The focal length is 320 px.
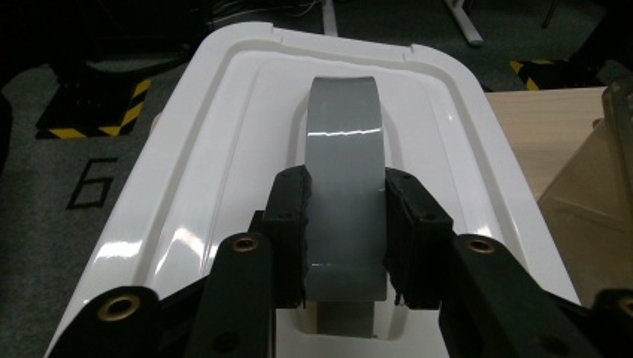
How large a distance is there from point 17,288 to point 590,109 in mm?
1296

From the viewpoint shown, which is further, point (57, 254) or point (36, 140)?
point (36, 140)

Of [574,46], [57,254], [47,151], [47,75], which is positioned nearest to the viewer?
[57,254]

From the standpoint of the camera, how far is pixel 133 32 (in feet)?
4.59

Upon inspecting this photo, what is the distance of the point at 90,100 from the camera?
1.29 metres

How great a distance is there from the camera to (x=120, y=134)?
1.21m

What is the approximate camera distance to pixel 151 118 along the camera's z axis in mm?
1266

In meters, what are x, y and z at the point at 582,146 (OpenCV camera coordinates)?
(0.212, -0.025, 0.253)

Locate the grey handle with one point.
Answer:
[344,179]

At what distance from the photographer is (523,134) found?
385 millimetres

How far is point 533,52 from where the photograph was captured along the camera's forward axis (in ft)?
5.31

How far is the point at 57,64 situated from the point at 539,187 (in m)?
1.53

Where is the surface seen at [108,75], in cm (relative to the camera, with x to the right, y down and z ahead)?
(-85.4, -42.6, 132.6)

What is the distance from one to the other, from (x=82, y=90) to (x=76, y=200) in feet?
1.76

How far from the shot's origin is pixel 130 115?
1.27 m

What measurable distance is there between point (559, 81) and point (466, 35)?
48.9 centimetres

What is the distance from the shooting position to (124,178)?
1089 mm

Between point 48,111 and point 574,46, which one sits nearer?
point 48,111
